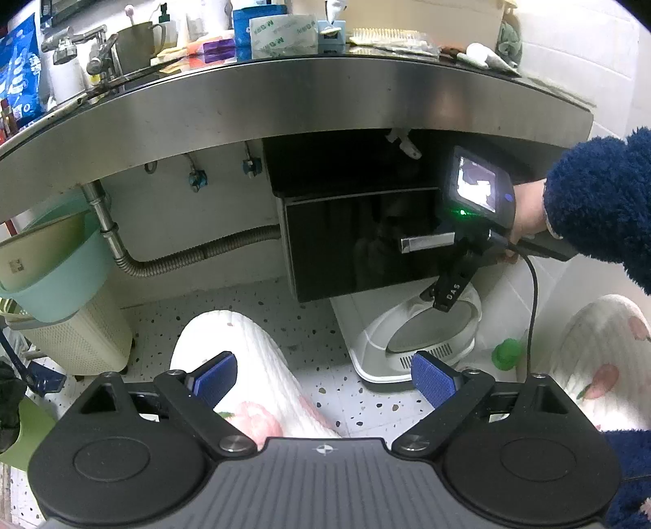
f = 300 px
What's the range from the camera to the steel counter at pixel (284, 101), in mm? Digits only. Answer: 220
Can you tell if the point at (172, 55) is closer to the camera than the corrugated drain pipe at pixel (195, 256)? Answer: yes
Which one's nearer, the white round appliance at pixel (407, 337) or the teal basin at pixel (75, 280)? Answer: teal basin
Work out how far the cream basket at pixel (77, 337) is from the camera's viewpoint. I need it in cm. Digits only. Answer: 59.3
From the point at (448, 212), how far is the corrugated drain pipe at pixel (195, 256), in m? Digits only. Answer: 0.586
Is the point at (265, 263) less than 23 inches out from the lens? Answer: no
